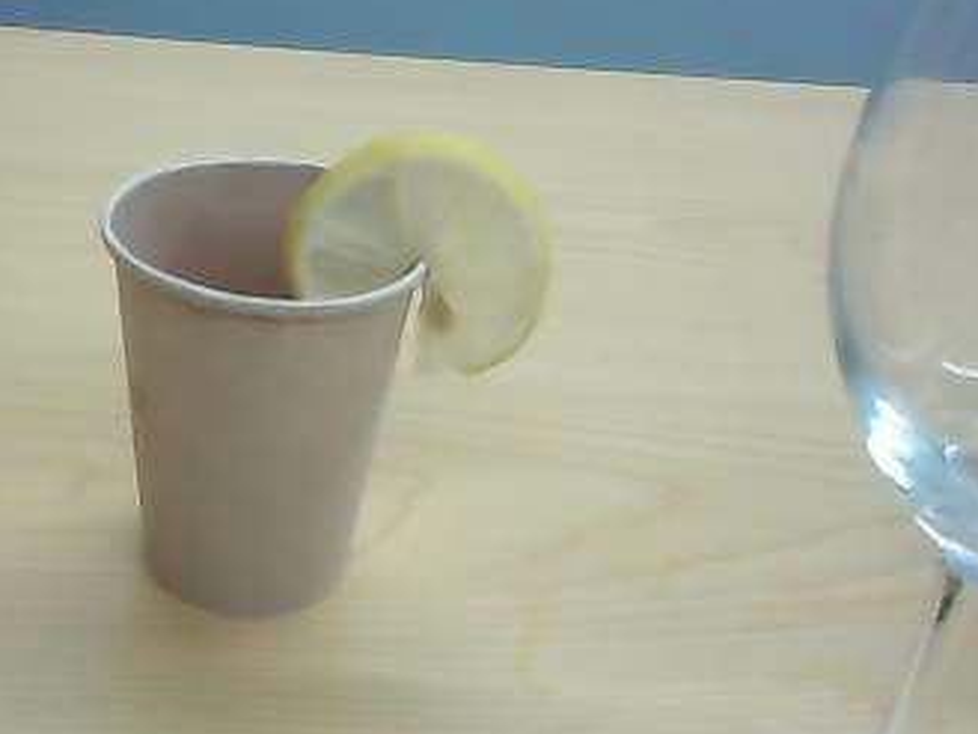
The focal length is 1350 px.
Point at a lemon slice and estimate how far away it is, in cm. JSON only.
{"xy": [438, 200], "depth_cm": 29.2}
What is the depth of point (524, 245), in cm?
29.4
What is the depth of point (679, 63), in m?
0.71
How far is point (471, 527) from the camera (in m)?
0.37
